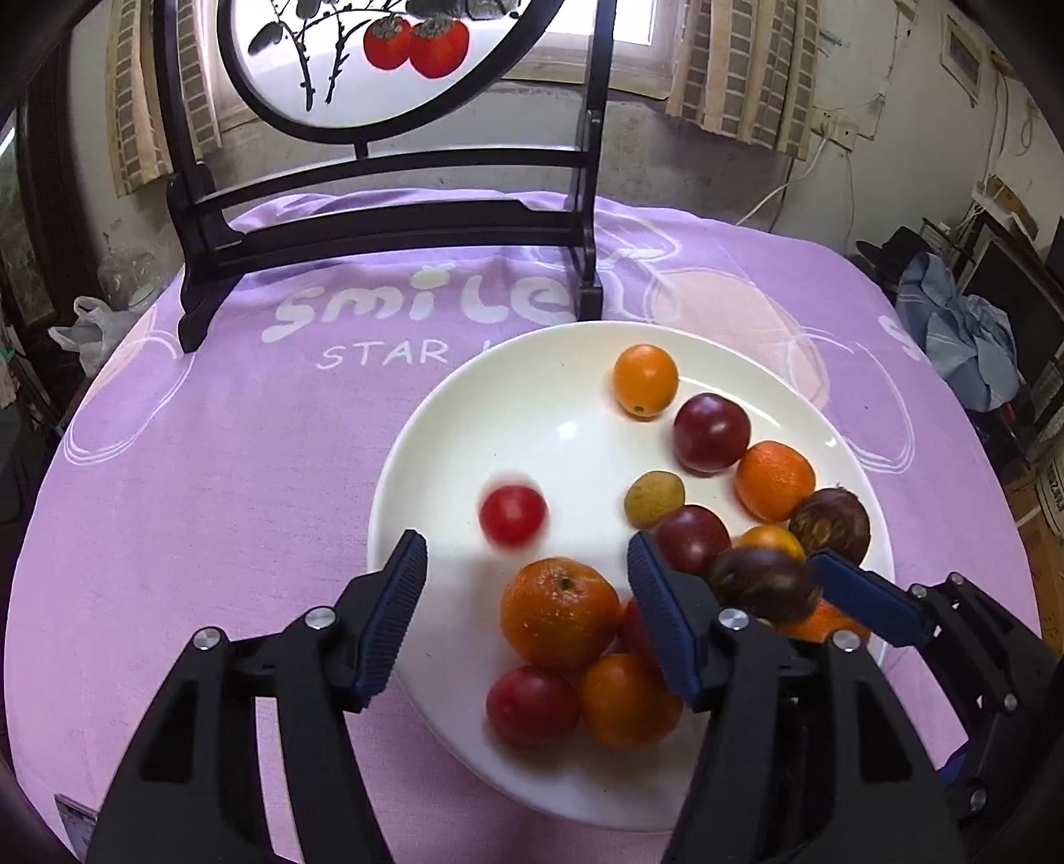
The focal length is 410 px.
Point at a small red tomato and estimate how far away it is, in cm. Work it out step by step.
Location: (512, 515)
Opposite edges: (481, 530), (544, 499)
Size in pixels = √((544 - 481)² + (530 - 499)²) = 70 px
Real size ≈ 2.9 cm
Depth = focal length × real size / size in pixels = 410 × 2.9 / 70 = 17.0 cm
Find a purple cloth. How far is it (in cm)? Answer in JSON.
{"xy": [199, 499], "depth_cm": 17.7}
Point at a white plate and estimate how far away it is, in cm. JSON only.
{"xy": [465, 413], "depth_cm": 19.8}
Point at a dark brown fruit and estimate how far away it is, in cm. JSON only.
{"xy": [830, 524], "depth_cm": 13.9}
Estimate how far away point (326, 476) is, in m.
0.194
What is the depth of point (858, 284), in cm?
36.4
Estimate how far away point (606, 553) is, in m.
0.178
